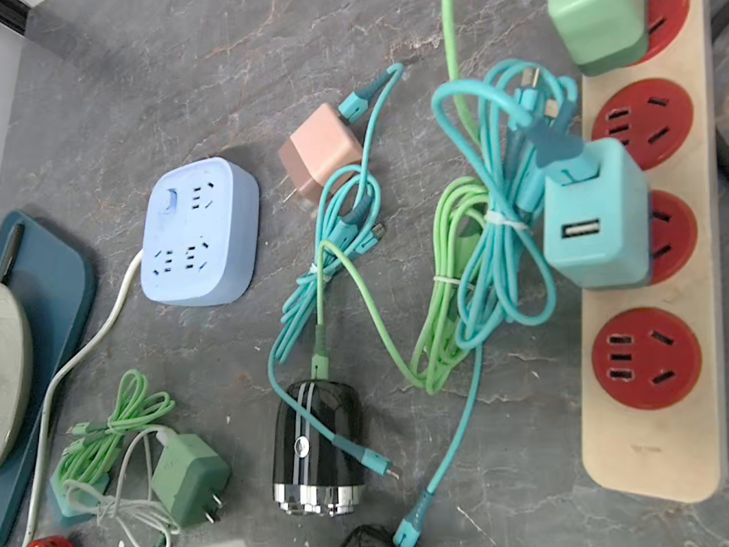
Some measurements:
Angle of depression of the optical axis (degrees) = 56
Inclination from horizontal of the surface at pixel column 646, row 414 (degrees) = 11
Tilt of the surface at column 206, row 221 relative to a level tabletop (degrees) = 1
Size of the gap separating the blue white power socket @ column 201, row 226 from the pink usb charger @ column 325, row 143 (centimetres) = 4
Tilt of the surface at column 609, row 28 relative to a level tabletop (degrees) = 87
